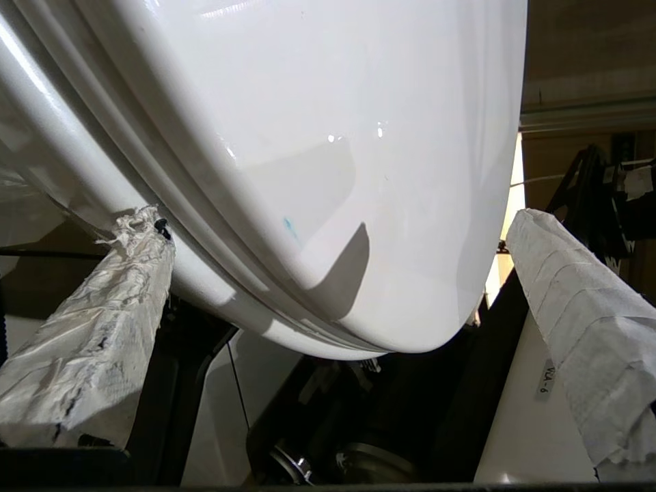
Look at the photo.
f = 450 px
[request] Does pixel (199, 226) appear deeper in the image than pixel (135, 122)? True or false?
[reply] True.
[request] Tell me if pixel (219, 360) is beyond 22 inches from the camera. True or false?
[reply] False.
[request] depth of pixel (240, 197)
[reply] 5.0 inches.
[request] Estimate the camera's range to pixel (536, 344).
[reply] 14.4 inches.
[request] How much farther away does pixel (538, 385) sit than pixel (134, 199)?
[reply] 8.3 inches.
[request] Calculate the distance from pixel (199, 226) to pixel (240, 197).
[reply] 0.7 inches.
